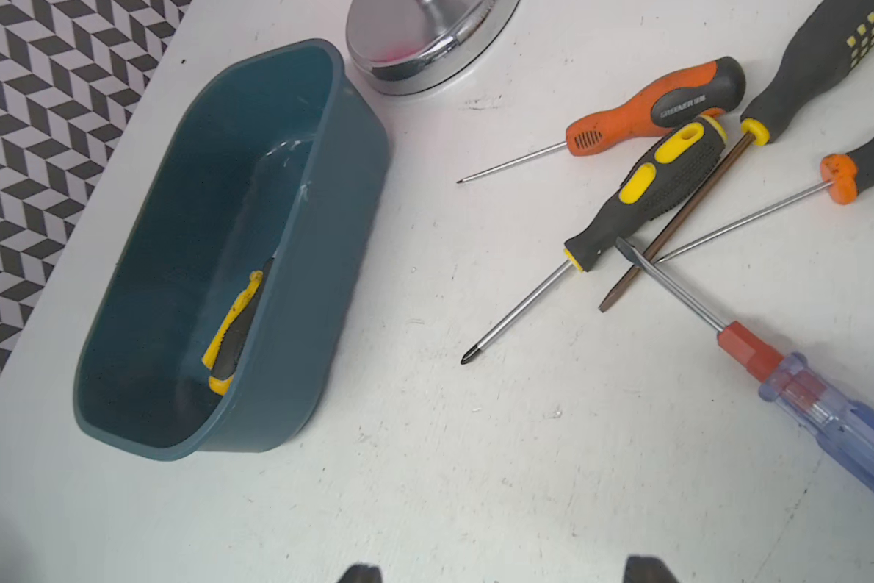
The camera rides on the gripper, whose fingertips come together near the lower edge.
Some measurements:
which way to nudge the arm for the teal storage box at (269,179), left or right left
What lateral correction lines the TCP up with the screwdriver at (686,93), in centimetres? right: 9.4 centimetres
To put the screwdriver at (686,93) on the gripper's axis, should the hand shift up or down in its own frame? up
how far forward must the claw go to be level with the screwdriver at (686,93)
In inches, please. 6.6 inches
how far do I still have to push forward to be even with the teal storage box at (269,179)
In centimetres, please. 31.5 centimetres
